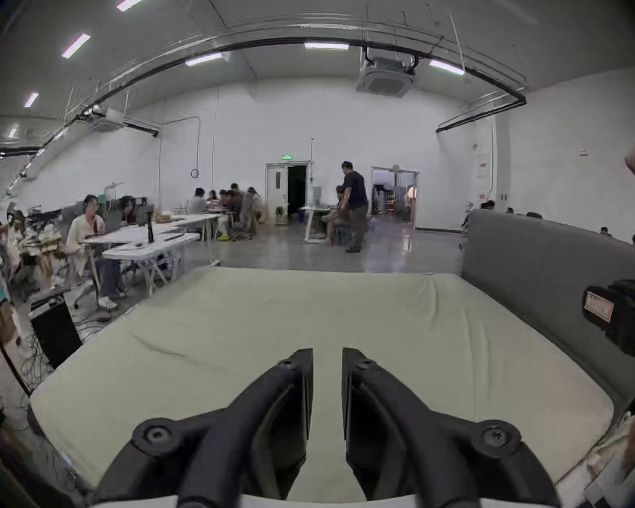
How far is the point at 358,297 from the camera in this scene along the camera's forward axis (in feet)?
3.569

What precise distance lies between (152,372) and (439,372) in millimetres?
906

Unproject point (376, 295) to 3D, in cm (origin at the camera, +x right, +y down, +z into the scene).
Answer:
(31.1, 22.0, 111.1)

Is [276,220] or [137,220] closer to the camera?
[137,220]

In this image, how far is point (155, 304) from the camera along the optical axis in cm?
89.2

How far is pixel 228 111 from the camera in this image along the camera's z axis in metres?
6.235

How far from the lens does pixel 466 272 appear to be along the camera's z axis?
131.7 cm

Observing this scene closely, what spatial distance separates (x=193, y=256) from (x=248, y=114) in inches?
220.92

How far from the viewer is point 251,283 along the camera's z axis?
1.235 m

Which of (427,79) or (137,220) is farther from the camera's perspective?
(427,79)

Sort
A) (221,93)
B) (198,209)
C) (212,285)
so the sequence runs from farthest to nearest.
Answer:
(221,93) > (198,209) > (212,285)

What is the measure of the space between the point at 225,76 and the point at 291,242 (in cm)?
646.2

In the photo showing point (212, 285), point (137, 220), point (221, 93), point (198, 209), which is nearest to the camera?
point (212, 285)

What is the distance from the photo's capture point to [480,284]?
1.146 meters

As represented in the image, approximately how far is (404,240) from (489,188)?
4158 mm

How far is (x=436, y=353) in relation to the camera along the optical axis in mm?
634

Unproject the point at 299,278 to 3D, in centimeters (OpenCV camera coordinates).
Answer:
(-11.0, 15.1, 134.9)

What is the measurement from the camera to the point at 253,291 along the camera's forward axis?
1131 millimetres

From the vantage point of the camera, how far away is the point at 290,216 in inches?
298.08

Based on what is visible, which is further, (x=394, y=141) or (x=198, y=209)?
(x=394, y=141)

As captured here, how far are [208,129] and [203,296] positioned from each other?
7.894 m

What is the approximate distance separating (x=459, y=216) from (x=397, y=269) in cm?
576.9

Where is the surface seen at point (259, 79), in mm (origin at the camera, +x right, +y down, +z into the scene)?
(-2120, -6187, 5906)
